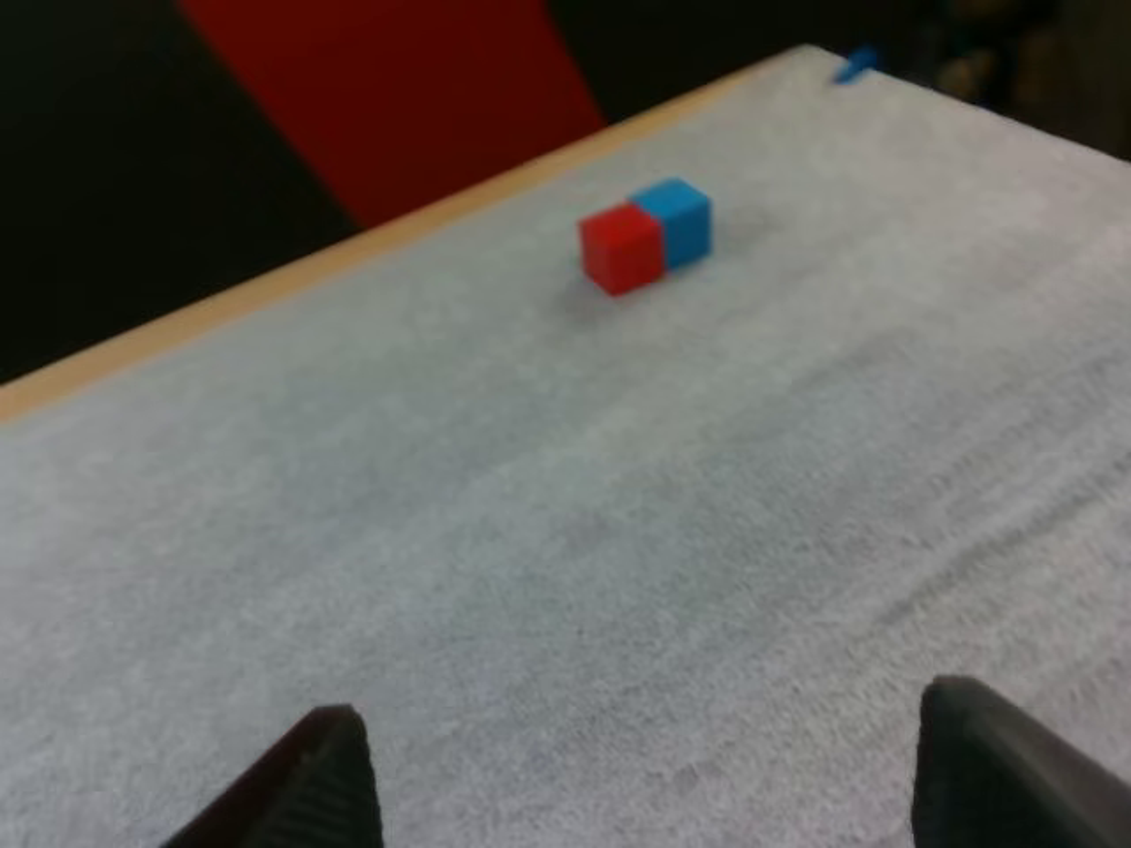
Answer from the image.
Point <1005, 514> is 0 millimeters above the table.
